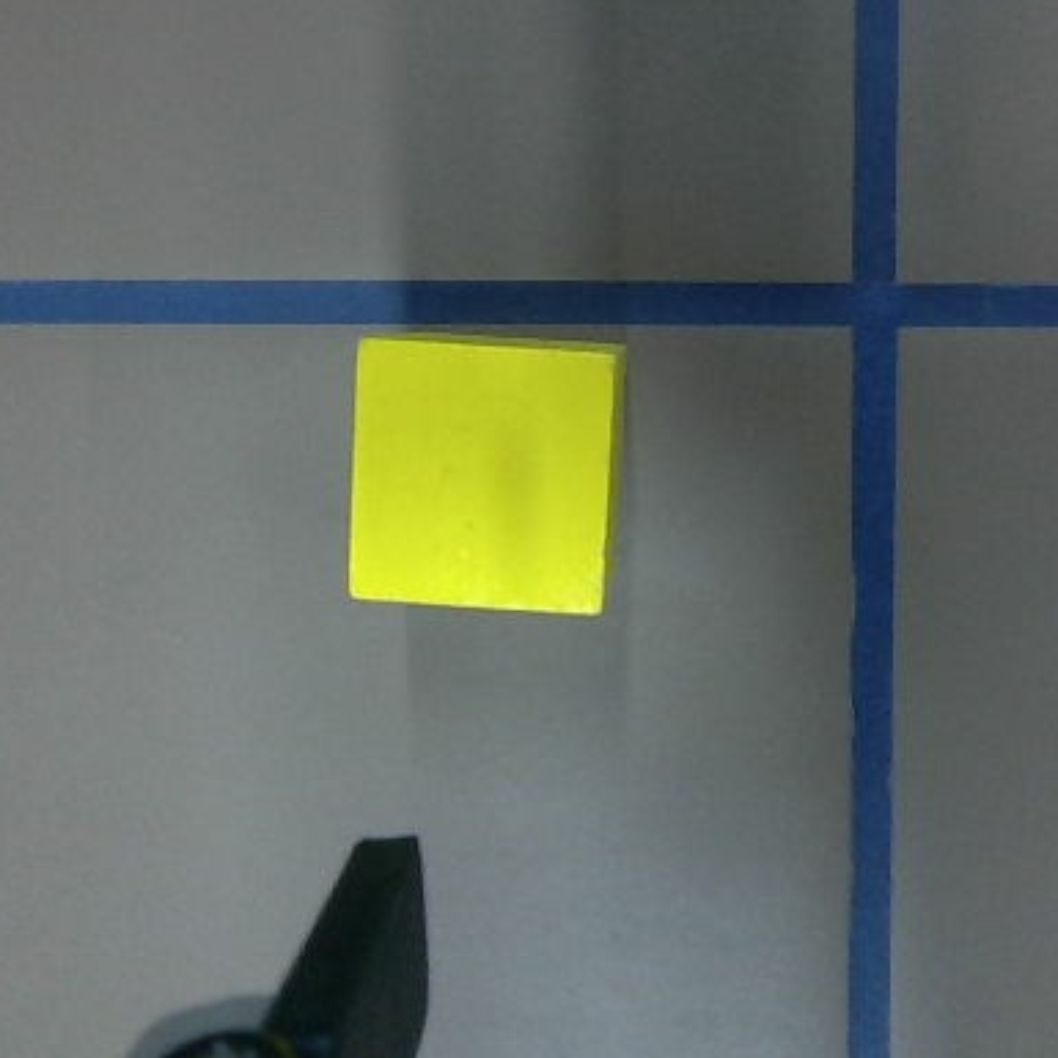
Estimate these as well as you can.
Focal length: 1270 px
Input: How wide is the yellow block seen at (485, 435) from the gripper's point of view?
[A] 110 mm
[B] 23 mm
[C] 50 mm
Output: C
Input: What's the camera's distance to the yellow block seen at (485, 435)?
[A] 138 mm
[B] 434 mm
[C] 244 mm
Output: C
